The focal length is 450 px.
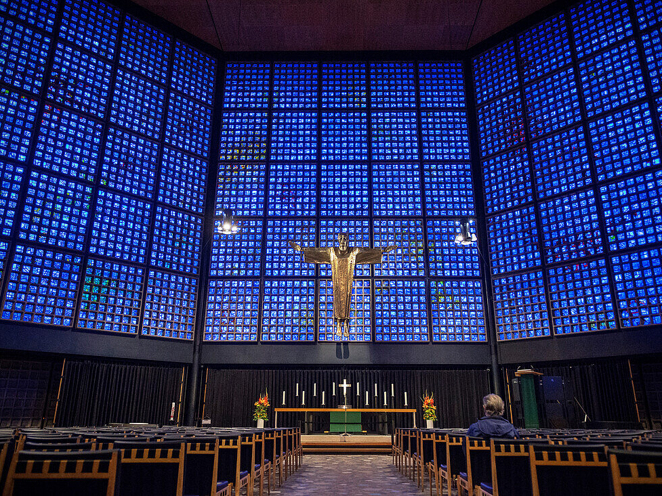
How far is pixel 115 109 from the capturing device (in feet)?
52.9

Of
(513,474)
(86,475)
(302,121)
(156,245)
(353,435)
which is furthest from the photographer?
(302,121)

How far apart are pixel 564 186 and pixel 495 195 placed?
244cm

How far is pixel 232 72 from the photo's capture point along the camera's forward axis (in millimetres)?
19734

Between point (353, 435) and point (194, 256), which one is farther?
point (194, 256)

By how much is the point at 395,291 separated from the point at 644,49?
1146cm

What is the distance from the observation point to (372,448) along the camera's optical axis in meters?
12.9

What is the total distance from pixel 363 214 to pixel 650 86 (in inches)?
404

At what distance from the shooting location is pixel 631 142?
14132 mm

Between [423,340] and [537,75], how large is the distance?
425 inches

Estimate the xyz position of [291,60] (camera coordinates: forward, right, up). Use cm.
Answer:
(1999, -174, 823)

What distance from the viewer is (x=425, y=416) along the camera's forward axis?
45.2 ft

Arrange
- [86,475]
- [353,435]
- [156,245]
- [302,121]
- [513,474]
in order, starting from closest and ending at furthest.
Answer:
1. [86,475]
2. [513,474]
3. [353,435]
4. [156,245]
5. [302,121]

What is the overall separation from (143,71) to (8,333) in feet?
33.2

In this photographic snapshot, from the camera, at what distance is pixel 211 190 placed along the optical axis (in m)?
17.8

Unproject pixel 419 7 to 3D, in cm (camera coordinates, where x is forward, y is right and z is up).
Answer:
(1782, 348, 949)

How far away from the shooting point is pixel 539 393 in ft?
44.3

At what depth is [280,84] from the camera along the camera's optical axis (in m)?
19.5

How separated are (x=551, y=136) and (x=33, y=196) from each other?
56.0ft

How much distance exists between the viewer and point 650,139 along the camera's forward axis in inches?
544

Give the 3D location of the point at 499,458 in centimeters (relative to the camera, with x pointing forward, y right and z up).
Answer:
(362, 136, -170)

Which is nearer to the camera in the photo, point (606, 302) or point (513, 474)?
point (513, 474)

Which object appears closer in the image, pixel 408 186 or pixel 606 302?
pixel 606 302
